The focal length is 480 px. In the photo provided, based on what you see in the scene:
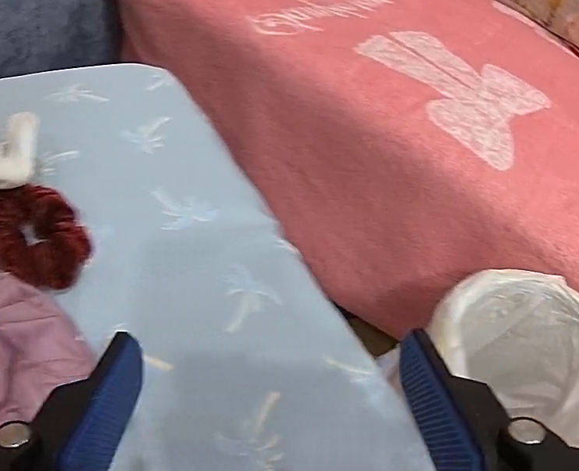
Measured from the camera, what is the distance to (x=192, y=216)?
13.64 inches

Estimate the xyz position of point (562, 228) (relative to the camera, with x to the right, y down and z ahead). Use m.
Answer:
(0.263, -0.005, 0.409)

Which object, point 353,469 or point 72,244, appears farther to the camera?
point 72,244

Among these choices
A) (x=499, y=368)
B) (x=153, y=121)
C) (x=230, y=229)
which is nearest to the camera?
(x=230, y=229)

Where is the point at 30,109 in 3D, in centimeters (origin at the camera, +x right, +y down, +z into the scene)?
(-22.9, -11.0, 37.1)

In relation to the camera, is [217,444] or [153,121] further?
[153,121]

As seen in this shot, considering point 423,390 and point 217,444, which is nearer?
point 423,390

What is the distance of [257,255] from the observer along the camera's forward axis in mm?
340

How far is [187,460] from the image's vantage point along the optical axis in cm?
23.4

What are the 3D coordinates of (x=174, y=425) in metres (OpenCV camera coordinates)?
(-0.062, 0.105, 0.245)

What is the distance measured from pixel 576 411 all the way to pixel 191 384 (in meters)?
0.372

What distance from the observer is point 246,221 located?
358mm

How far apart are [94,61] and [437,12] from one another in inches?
21.91

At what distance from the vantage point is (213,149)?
40.3cm

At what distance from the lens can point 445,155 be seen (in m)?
0.429

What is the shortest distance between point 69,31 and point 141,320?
536 millimetres

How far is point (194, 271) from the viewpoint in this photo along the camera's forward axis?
31.6cm

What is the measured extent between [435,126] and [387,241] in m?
0.126

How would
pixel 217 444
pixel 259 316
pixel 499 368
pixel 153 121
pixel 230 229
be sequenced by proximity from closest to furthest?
1. pixel 217 444
2. pixel 259 316
3. pixel 230 229
4. pixel 153 121
5. pixel 499 368

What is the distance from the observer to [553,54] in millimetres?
749

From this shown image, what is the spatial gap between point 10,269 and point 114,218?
90 millimetres

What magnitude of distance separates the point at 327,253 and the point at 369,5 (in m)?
0.364

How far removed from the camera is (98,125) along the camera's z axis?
15.05 inches
